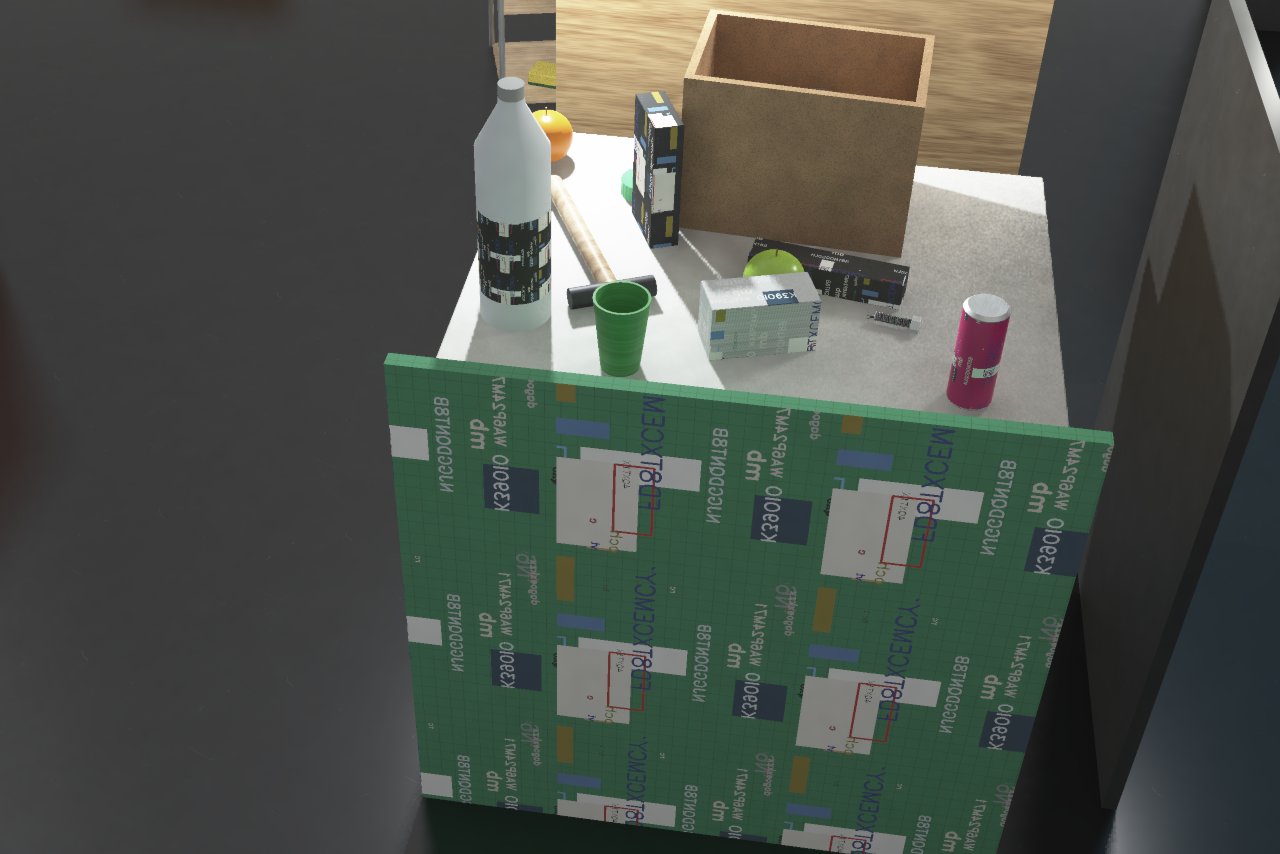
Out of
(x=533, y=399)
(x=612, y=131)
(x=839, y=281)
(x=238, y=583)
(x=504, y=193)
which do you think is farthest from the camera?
(x=612, y=131)

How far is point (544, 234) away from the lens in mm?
1893

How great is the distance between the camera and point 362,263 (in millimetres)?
3158

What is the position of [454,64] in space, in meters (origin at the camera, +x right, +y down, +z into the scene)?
(-0.438, -0.857, 3.805)

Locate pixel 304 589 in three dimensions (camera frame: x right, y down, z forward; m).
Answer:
(-0.516, 0.250, 2.477)

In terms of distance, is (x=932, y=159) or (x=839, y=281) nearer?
(x=839, y=281)

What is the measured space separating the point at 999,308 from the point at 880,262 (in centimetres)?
26.5

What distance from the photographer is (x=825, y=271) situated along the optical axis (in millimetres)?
2015

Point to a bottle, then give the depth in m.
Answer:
(513, 214), 1.851 m

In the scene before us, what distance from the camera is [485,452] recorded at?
1771 millimetres

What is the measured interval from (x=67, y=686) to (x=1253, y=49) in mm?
1799

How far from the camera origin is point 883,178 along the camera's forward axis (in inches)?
80.33

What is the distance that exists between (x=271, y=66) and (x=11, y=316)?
1052mm

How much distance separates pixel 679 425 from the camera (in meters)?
1.71

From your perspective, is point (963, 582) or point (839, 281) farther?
point (839, 281)

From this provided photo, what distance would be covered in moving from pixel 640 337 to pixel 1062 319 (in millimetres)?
1469

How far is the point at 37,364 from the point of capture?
2.88m

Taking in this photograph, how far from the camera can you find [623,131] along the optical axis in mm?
2678

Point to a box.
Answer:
(657, 169)
